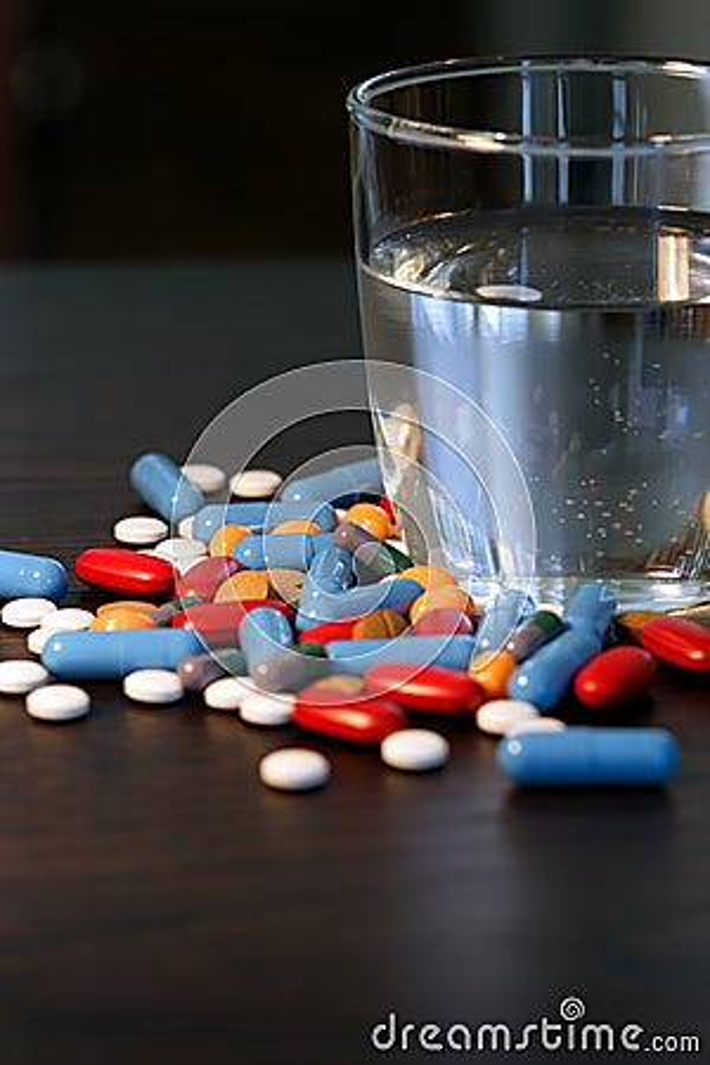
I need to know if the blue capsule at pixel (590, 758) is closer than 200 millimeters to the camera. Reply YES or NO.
NO.
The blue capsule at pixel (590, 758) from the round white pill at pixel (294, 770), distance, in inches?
I'd say 1.5 inches.
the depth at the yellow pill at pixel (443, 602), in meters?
Roughly 0.441 meters from the viewpoint.
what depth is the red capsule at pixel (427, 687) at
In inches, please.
It's 16.3 inches away.
